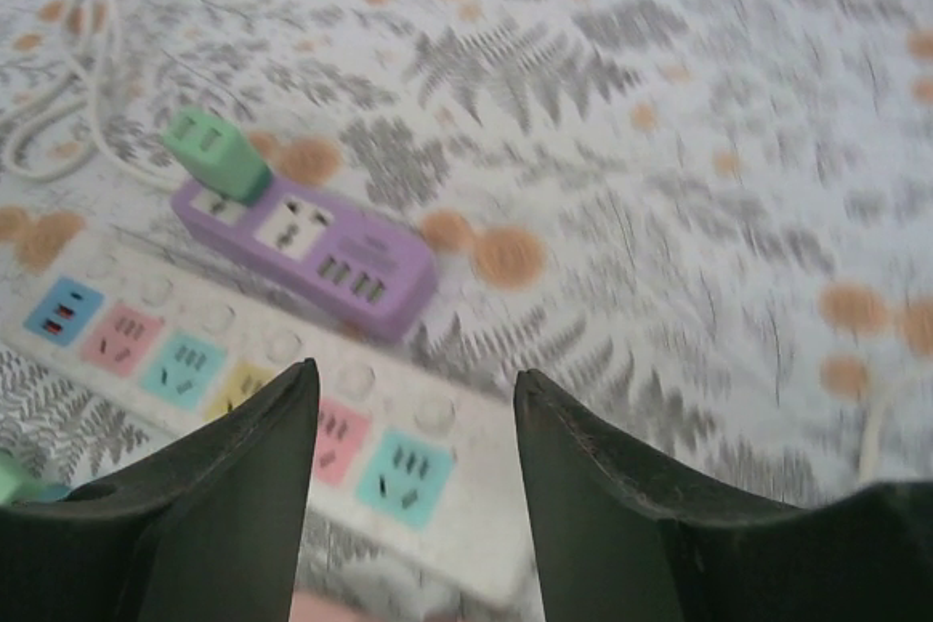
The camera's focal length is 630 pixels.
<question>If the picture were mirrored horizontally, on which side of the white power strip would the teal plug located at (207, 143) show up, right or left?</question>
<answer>right</answer>
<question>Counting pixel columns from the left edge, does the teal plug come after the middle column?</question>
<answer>no</answer>
